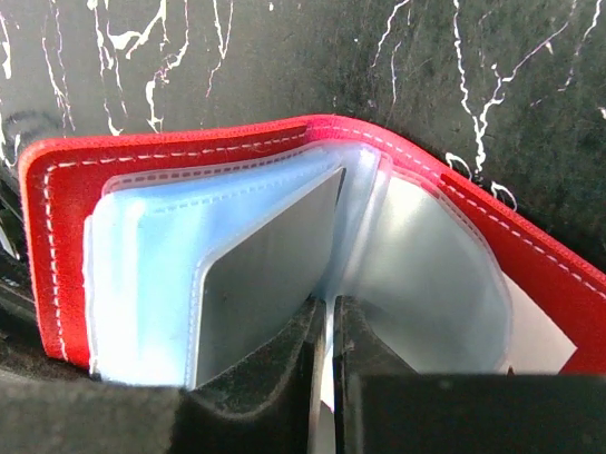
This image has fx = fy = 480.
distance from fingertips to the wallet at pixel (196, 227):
2.7 in
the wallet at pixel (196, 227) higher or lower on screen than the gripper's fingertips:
higher
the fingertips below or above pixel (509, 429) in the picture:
above
